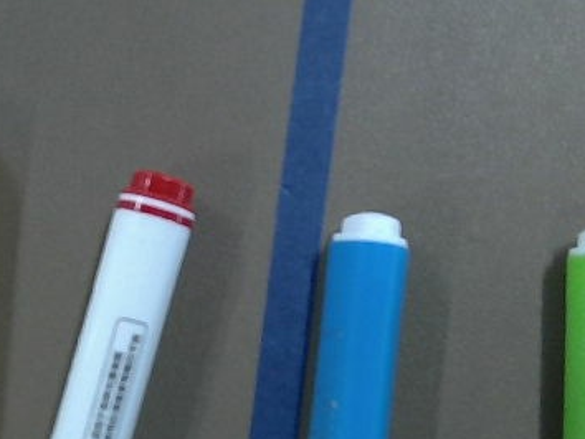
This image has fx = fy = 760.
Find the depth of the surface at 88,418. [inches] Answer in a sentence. The range from the camera to the surface at 88,418 is 5.4 inches.
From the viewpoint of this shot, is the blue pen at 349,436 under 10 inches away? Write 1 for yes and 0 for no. 1
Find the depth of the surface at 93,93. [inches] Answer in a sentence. From the look of it, the surface at 93,93 is 6.4 inches from the camera.
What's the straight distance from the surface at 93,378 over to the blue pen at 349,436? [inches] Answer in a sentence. The blue pen at 349,436 lies at a distance from the surface at 93,378 of about 1.9 inches.
